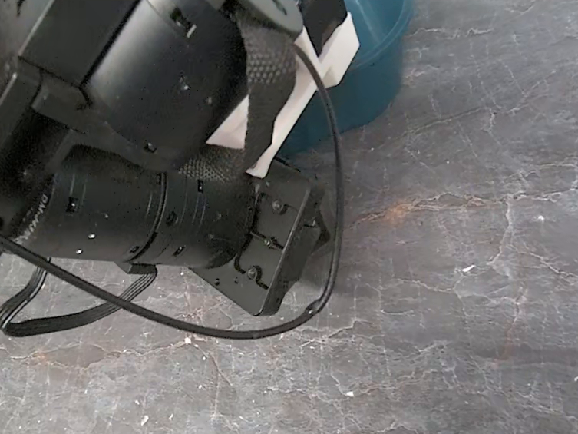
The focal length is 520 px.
Estimate the distance from the camera to the spot at (190, 47). [mm] Just the number.
147
Estimate the distance from the camera to the spot at (545, 77). [mm] Just the number.
359
Estimate the distance from the camera to the spot at (546, 303). [mm] Just the number.
289
Estimate the distance from the camera to the spot at (262, 331). [mm] Just the number.
317
Estimate the distance from the camera to the spot at (254, 390). [mm] Just the number.
302
